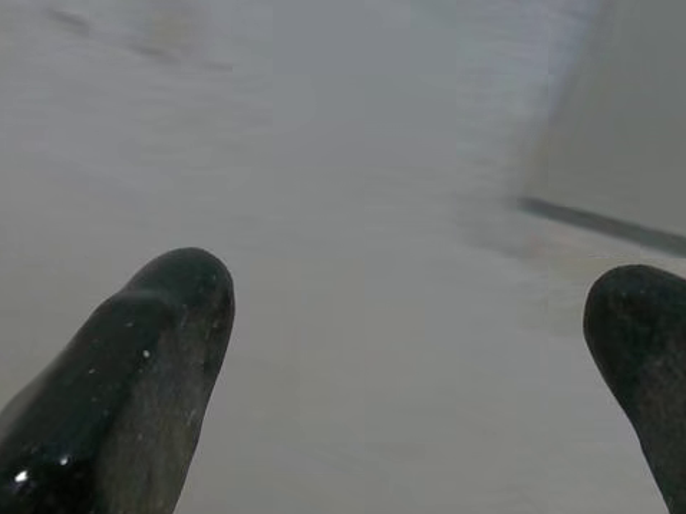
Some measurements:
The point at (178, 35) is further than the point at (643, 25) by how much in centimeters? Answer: 2.8 cm
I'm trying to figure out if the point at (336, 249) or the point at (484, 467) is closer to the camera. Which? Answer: the point at (336, 249)
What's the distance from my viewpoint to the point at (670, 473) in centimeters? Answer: 7.8 cm
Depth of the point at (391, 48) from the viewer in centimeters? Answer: 20.0 cm
